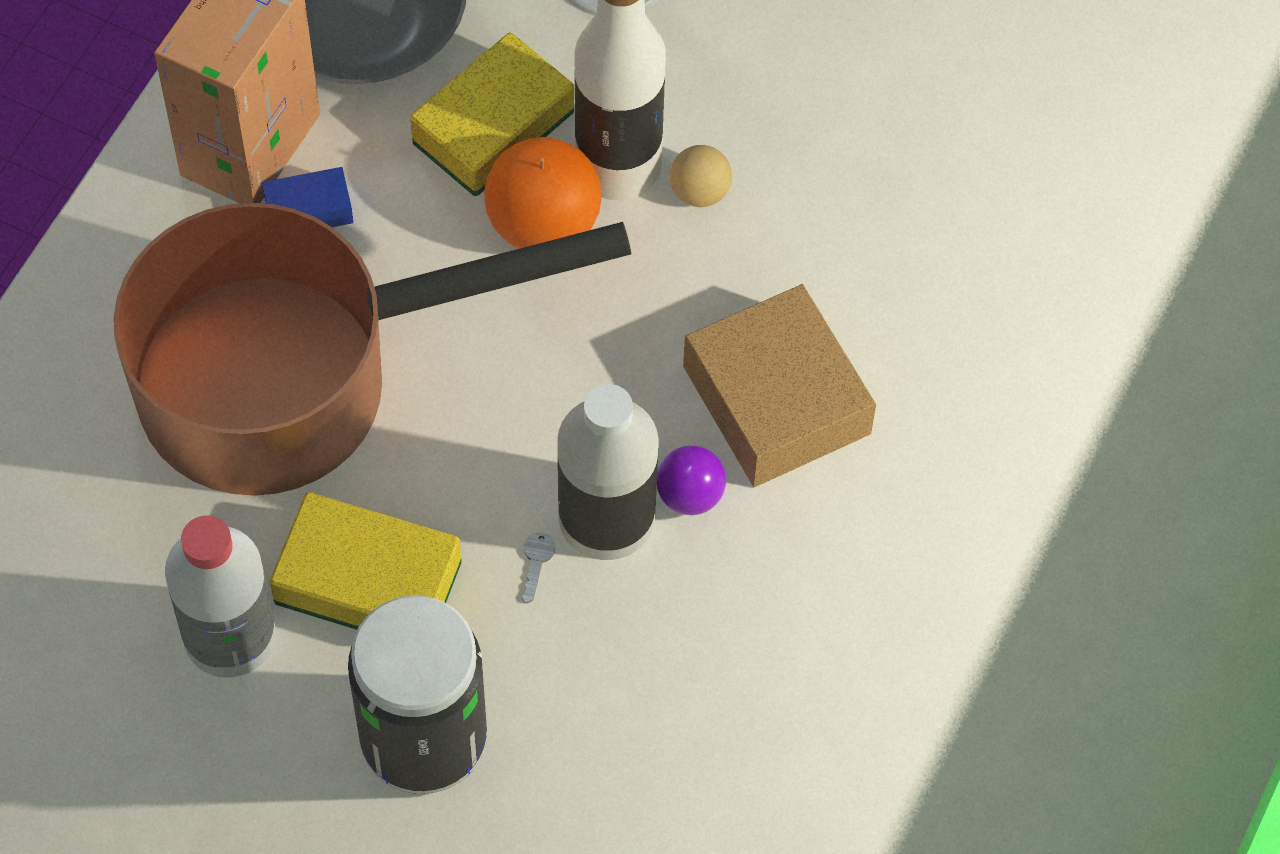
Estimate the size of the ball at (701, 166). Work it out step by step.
Physical size ≈ 4.1 cm
Endpoints: (701, 145), (701, 206)
Size in the image = 206 - 145 = 61 px
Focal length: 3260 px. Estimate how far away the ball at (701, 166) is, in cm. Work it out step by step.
Depth = focal length · physical size / size in the image = 3260 · 4.1 / 61 = 219.1 cm
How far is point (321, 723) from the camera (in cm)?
207.5
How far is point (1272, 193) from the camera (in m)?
2.264
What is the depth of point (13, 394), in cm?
217.8
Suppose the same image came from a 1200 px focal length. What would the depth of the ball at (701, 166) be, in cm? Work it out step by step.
Depth = focal length · physical size / size in the image = 1200 · 4.1 / 61 = 80.7 cm
